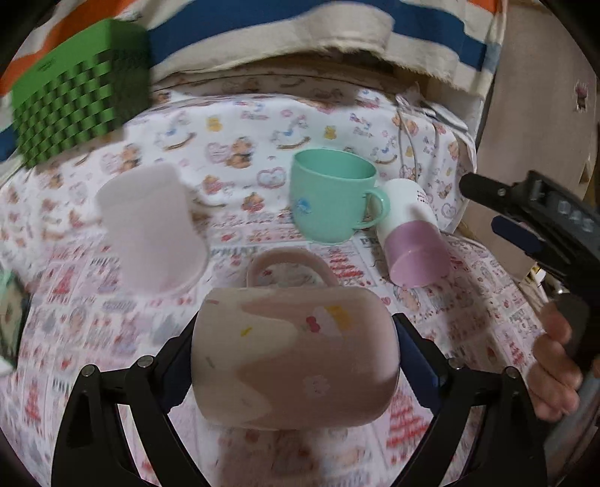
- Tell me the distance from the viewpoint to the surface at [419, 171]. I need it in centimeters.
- 31.5 centimeters
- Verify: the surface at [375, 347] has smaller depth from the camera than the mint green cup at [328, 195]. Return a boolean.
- true
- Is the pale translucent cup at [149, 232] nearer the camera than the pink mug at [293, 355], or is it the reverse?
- the pink mug
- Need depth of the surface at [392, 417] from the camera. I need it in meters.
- 0.126 meters
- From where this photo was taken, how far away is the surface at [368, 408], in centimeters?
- 7.6 centimeters
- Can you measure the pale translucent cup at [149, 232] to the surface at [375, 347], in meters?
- 0.184 meters
